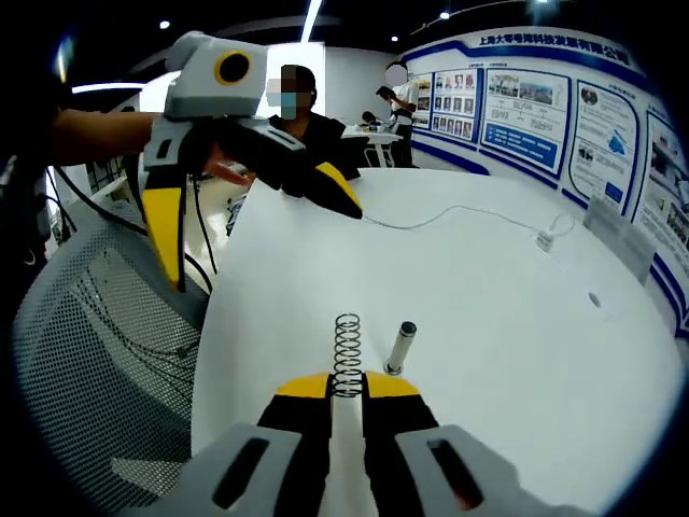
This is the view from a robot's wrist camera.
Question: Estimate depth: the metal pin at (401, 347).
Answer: It's roughly 151 millimetres from the lens.

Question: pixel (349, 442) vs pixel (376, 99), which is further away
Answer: It's pixel (376, 99).

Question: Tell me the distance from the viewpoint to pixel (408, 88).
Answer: 1937 millimetres, roughly.

